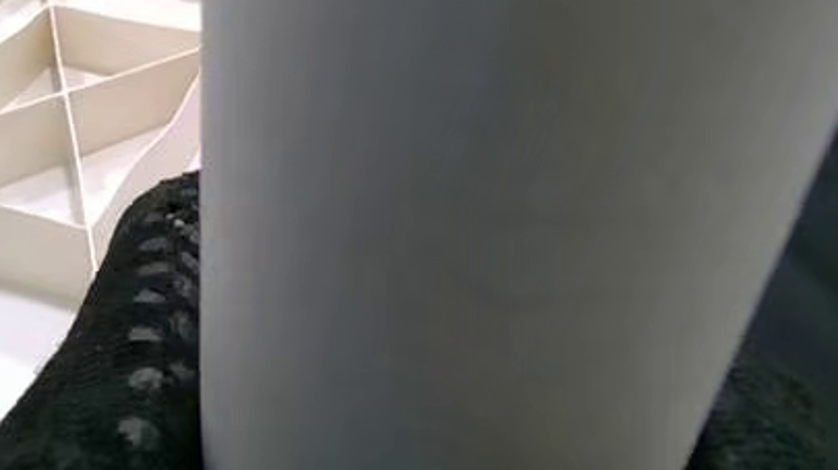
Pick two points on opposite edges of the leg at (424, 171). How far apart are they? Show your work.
Physical span ~ 4.1 cm
Edge pixels: (203, 171), (814, 171)
Span in pixels = 814 - 203 = 611 px
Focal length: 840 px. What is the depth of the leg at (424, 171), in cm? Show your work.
Depth = focal length * physical span / span in pixels = 840 * 4.1 / 611 = 5.6 cm
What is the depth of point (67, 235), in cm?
23.1
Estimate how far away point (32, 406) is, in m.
0.06
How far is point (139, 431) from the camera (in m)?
0.06
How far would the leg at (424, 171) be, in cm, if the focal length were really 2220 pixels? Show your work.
Depth = focal length * physical span / span in pixels = 2220 * 4.1 / 611 = 14.9 cm
